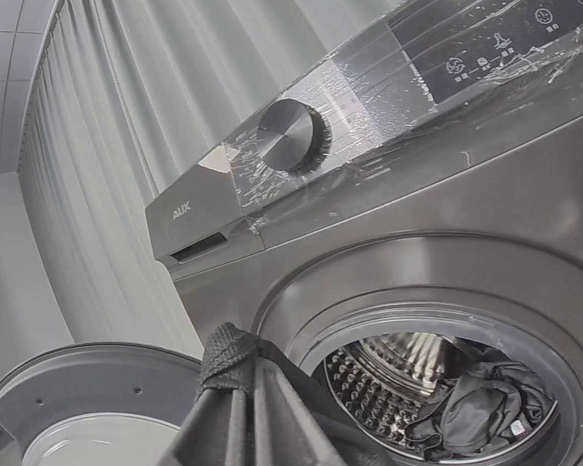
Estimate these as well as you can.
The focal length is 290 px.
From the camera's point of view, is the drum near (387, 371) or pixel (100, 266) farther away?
Pixel (100, 266)
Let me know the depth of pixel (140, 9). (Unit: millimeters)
Around 945 mm
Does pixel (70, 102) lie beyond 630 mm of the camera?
Yep
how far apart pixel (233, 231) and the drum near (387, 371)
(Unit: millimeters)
Around 472 mm
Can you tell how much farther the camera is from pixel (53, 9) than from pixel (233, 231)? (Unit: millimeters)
Around 1028 mm
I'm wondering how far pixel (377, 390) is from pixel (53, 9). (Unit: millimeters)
Around 2961 mm
